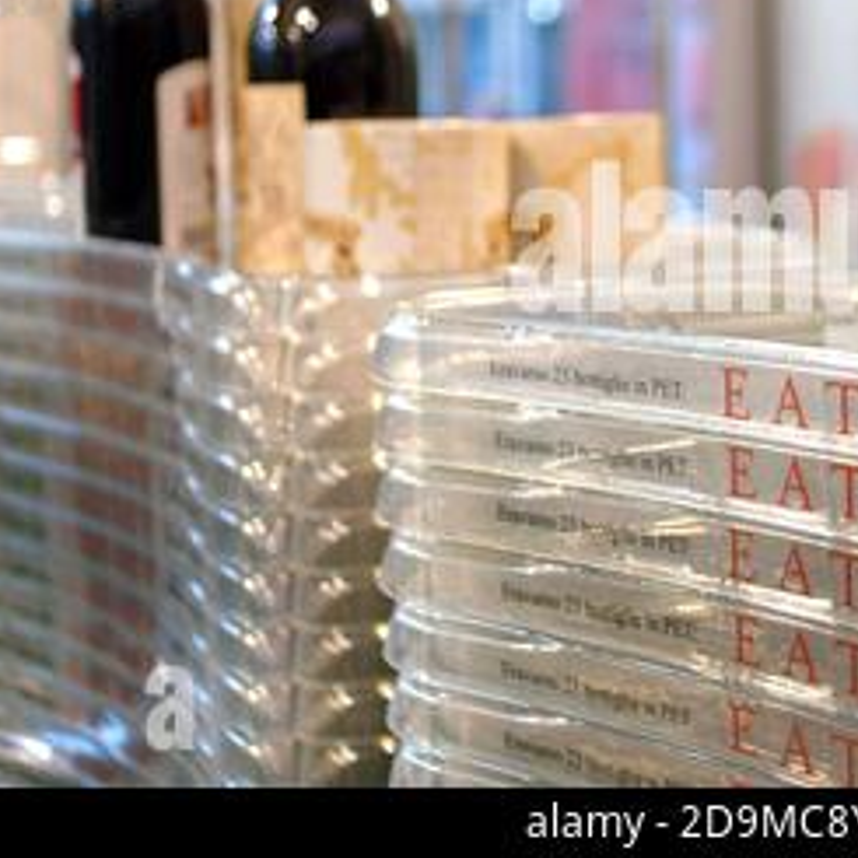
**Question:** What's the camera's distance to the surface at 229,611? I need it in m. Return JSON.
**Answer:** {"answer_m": 1.62}

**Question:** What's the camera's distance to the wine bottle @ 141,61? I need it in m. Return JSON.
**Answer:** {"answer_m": 1.84}

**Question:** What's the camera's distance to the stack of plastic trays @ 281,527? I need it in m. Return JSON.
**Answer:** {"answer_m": 1.59}

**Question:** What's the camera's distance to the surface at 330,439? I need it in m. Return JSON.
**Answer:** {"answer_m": 1.58}

